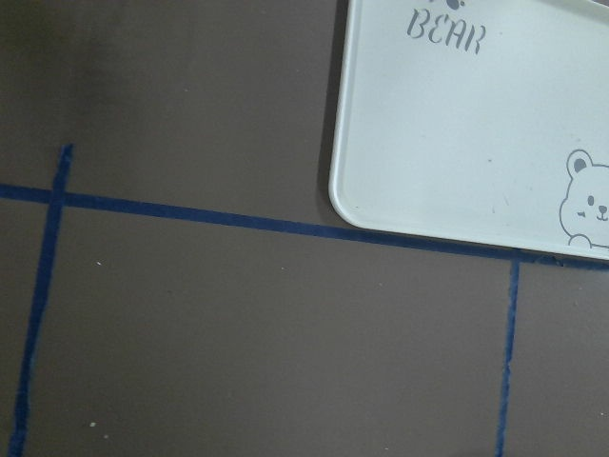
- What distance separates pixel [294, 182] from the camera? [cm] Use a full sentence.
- Pixel [294, 182] sits 36.3 centimeters from the camera.
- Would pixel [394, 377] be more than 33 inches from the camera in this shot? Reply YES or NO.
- NO
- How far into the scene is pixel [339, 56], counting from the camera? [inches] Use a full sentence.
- In this image, the depth of pixel [339, 56] is roughly 14.9 inches.
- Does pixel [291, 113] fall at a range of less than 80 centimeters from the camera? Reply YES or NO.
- YES
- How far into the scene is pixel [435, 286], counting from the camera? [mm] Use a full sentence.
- From the viewpoint of this photo, pixel [435, 286] is 400 millimeters away.
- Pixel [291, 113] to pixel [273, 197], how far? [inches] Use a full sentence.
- The distance from pixel [291, 113] to pixel [273, 197] is 2.8 inches.
